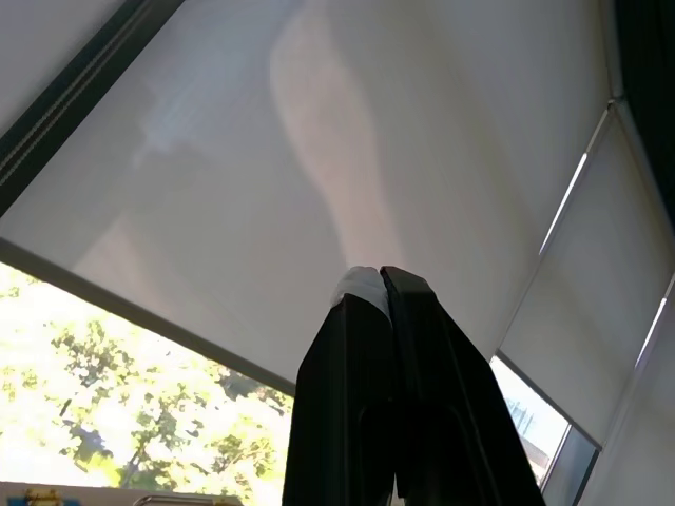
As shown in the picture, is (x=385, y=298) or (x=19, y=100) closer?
(x=385, y=298)

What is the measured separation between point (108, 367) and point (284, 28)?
734 millimetres

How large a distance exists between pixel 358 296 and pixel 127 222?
695 mm

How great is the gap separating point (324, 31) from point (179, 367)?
2.452 ft

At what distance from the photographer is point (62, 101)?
1.873ft

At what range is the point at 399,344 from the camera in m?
0.07

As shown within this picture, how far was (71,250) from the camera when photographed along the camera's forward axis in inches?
25.35

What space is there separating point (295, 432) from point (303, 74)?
2.713 feet

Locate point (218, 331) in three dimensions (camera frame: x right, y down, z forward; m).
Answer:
(-0.228, 0.148, 0.799)

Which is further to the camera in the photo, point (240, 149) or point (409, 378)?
point (240, 149)

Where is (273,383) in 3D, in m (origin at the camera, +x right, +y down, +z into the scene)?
(-0.136, 0.273, 0.881)

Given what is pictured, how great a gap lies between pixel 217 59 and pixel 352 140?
1.003 feet

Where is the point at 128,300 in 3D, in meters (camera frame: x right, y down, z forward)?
(-0.361, 0.080, 0.713)

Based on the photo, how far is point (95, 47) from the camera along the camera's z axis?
0.58 m

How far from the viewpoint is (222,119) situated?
28.93 inches

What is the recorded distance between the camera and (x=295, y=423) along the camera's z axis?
6.5cm

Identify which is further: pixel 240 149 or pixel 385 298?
pixel 240 149

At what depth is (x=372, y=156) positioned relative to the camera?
35.87 inches

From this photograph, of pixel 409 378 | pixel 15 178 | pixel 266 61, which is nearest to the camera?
pixel 409 378

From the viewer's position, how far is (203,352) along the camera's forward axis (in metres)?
0.79

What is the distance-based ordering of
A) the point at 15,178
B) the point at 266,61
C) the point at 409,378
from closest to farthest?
the point at 409,378
the point at 15,178
the point at 266,61

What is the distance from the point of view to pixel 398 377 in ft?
0.22

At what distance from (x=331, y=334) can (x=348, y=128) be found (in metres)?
0.84
